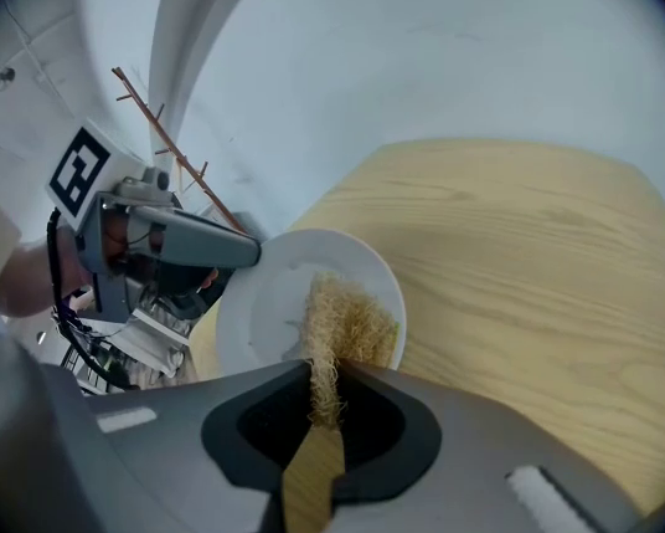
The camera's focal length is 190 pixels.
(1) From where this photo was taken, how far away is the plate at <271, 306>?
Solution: 0.158 metres
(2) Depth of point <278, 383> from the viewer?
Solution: 0.072 metres
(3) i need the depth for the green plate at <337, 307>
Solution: not found
